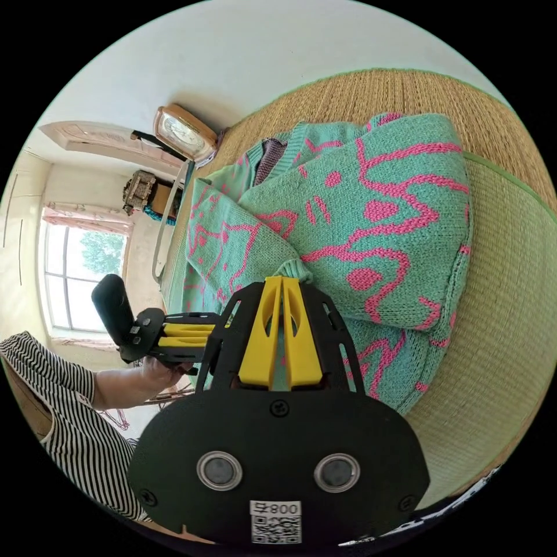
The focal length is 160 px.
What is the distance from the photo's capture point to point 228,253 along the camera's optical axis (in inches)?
9.82

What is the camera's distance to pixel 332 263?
0.15 metres

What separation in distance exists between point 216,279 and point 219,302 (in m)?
0.05

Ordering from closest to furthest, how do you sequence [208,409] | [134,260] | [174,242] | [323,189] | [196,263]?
[208,409] → [323,189] → [196,263] → [174,242] → [134,260]

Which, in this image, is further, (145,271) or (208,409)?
(145,271)

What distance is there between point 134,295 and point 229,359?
336.3 centimetres

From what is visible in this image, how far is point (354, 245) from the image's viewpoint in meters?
0.13

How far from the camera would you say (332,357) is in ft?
0.22

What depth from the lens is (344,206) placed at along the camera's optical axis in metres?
0.14

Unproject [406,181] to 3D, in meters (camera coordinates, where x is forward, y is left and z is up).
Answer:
(0.091, -0.099, 0.080)

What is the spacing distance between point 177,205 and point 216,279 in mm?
2085

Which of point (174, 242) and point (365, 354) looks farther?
point (174, 242)

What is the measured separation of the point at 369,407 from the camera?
4.3cm

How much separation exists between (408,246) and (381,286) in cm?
3.7

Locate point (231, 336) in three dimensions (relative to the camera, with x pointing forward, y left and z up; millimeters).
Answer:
(74, 24, -26)

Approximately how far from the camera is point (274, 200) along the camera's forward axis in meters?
0.20

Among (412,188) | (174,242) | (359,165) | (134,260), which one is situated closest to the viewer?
(412,188)

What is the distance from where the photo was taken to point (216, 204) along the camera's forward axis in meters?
0.32

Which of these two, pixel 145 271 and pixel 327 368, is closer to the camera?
pixel 327 368

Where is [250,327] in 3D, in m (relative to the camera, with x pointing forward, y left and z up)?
(0.080, 0.015, -0.022)

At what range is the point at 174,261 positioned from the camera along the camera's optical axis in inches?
26.73

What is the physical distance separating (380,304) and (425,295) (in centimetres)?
3.6

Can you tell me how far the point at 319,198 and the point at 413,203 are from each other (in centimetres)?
9.9
